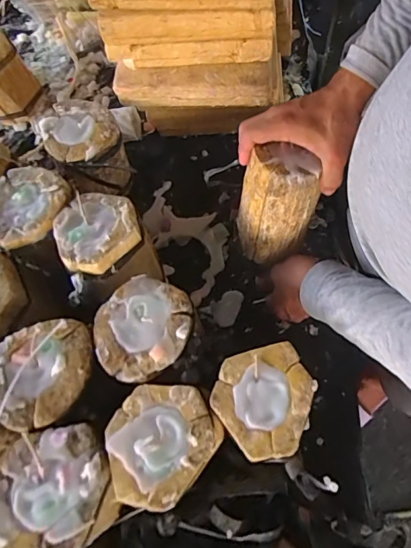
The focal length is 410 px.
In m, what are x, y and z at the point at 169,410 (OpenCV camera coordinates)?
(-0.025, 0.109, 0.443)

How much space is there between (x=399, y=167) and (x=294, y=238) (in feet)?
0.753

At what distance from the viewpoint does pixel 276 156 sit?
42.8 centimetres

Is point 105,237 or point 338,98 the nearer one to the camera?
point 338,98

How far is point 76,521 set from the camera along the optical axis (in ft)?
1.421

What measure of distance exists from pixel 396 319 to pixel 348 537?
0.250 meters

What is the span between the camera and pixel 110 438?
0.446 meters

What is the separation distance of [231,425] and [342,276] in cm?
17.5

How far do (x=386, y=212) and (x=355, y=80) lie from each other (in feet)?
0.583

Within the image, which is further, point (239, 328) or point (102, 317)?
point (239, 328)

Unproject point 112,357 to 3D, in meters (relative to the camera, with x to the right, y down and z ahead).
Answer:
(-0.080, 0.065, 0.461)

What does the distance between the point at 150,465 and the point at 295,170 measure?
28.7 cm

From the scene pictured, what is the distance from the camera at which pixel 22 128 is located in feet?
2.337

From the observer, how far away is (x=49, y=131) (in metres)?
0.523

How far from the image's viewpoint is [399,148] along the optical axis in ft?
0.879

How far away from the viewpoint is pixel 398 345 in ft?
1.278

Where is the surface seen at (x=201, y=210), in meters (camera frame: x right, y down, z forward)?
(-0.003, -0.104, 0.656)

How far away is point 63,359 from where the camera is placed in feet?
1.519

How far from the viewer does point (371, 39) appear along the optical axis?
363mm

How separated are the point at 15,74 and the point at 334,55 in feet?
3.085

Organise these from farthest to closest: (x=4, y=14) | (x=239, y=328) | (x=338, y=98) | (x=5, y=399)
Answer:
(x=4, y=14), (x=239, y=328), (x=5, y=399), (x=338, y=98)

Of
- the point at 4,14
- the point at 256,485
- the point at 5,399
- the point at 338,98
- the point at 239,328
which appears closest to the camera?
the point at 338,98
